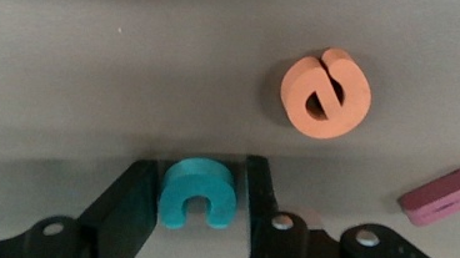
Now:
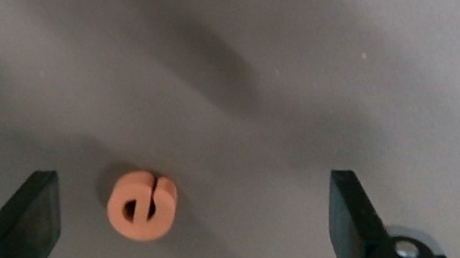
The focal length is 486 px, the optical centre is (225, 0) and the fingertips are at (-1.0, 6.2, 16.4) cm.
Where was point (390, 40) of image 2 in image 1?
out of view
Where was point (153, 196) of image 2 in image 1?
[330, 75]
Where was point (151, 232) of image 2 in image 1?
[354, 115]
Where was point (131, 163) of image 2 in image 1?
[284, 60]
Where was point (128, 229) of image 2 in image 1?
[326, 129]
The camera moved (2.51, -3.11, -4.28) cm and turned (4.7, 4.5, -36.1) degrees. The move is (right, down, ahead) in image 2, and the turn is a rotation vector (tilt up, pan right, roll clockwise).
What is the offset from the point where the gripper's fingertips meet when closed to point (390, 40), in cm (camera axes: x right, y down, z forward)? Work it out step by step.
Match in image 1: out of view, so can't triangulate
Estimated depth ~ 17.0 cm
Right of the camera = (x - centre x) * depth / focal length = (390 - 225) * 17.0 / 486 = 5.8 cm
Down from the camera = (y - centre y) * depth / focal length = (40 - 0) * 17.0 / 486 = 1.4 cm
Offset = (right, down, depth) - fingertips = (5.8, 1.4, 17.0) - (-1.0, 6.2, 16.4) = (6.8, -4.8, 0.6) cm
Between the fingers? no
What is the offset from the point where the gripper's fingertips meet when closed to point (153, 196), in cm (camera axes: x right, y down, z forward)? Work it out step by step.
Match in image 1: (330, 75)
Lens distortion: small
Without the rotation = (330, 75) rotated by (-4.7, -4.5, 36.1) degrees = (218, 150)
Disparity in x = 218 - 153 = 65 px
Pixels from centre = 218 - 225 = -7 px
Depth = (focal length * move right - pixels from centre * move ahead) / disparity = (486 * 2.51 - (-7) * (-4.28)) / 65 = (1219.86 - 29.96) / 65 = 1189.9 / 65 = 18.3 cm
Right of the camera = (x - centre x) * depth / focal length = (153 - 225) * 18.3 / 486 = -2.7 cm
Down from the camera = (y - centre y) * depth / focal length = (196 - 0) * 18.3 / 486 = 7.4 cm
Offset = (right, down, depth) - fingertips = (-2.7, 7.4, 18.3) - (-1.0, 6.2, 16.4) = (-1.7, 1.2, 1.9) cm
Between the fingers? no
